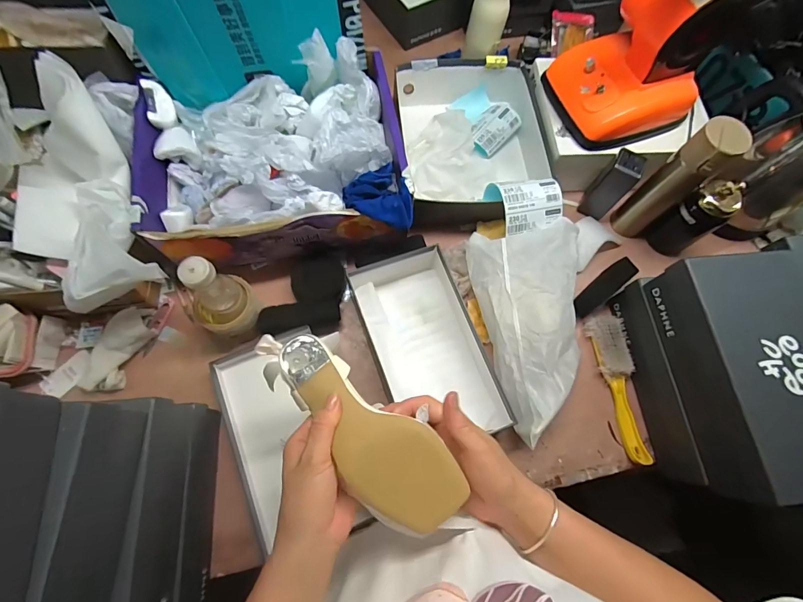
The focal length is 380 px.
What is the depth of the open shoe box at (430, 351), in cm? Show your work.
Edges: (408, 252), (487, 432)
Real size across the line of sight: about 30.9 cm
Apparent size = sqrt((487 - 408)^2 + (432 - 252)^2) = 197 px
Depth = focal length * real size / apparent size = 380 * 30.9 / 197 = 59.6 cm
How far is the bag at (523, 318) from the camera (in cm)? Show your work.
Edges: (494, 239), (532, 447)
Real size across the line of sight: about 33.5 cm
Apparent size = sqrt((532 - 494)^2 + (447 - 239)^2) = 211 px
Depth = focal length * real size / apparent size = 380 * 33.5 / 211 = 60.3 cm
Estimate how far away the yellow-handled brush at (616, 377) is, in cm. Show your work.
Edges: (598, 312), (649, 465)
Real size across the line of sight: about 26.0 cm
Apparent size = sqrt((649 - 598)^2 + (465 - 312)^2) = 161 px
Depth = focal length * real size / apparent size = 380 * 26.0 / 161 = 61.4 cm
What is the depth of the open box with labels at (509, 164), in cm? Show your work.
Edges: (472, 60), (472, 223)
Real size across the line of sight: about 31.3 cm
Apparent size = 223 - 60 = 163 px
Depth = focal length * real size / apparent size = 380 * 31.3 / 163 = 73.0 cm
